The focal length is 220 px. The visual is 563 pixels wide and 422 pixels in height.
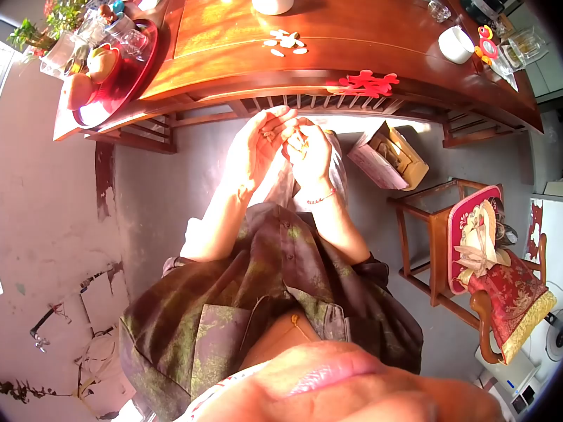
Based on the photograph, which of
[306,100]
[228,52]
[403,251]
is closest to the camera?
[228,52]

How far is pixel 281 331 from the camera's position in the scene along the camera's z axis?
212mm

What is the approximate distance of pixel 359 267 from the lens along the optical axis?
1.216 ft

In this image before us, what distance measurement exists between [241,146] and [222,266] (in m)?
0.194

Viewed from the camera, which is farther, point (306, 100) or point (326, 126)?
point (326, 126)

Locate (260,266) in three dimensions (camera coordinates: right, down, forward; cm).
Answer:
(-3.0, 7.9, 30.0)

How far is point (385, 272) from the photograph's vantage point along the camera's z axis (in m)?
0.369

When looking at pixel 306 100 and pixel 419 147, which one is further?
pixel 419 147

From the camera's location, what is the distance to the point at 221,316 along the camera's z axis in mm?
194

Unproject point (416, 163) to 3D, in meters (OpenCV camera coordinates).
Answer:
(0.596, -0.204, 0.803)

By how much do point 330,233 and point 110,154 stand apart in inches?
53.98

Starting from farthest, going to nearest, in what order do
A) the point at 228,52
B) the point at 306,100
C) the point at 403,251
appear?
1. the point at 403,251
2. the point at 306,100
3. the point at 228,52

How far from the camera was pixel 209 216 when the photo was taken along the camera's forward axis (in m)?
0.356

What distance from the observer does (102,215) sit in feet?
3.132

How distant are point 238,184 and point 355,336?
0.261 m

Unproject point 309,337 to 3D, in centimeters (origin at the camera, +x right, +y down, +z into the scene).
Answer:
(3.4, 13.9, 20.8)

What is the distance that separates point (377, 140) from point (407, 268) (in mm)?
658

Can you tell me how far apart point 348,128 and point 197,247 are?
0.955 metres

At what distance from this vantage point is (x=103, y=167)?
96.2cm

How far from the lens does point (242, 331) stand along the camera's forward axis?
17.7 cm

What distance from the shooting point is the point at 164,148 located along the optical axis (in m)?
1.015

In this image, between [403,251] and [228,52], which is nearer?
[228,52]

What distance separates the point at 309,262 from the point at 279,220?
113 millimetres
